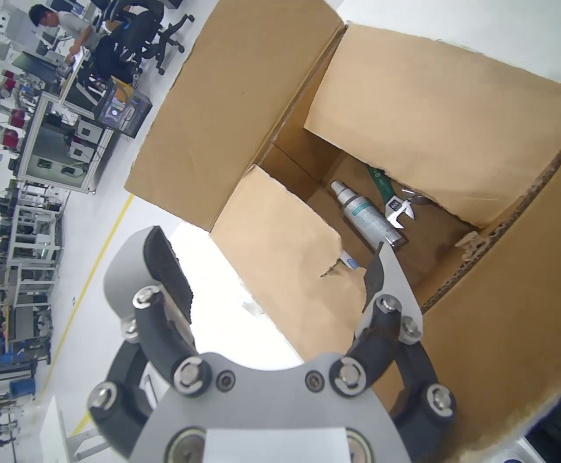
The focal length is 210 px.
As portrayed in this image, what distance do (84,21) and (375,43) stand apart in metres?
3.292

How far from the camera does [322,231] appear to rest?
20.4 cm

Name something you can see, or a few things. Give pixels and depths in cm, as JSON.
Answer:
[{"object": "bottle", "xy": [365, 214], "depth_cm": 30.7}]

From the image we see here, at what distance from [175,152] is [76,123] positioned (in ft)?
10.892

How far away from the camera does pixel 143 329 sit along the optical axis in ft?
0.233

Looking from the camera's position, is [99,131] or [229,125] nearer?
[229,125]

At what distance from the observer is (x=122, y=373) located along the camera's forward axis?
0.070 meters

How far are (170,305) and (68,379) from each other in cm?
446.8

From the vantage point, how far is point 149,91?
2.362 m

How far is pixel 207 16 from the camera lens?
192.1 cm

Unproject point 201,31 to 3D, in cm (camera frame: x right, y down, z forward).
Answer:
(-7.8, -21.9, 21.3)

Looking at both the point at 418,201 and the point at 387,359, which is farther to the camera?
the point at 418,201

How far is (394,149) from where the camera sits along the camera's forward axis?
20.6 cm

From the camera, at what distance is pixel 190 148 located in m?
0.267

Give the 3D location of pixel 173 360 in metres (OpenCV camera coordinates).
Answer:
(-0.031, 0.039, 0.063)

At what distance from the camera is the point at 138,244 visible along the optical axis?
89mm

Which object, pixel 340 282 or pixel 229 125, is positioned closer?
pixel 340 282

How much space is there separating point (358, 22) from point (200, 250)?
61.2 cm
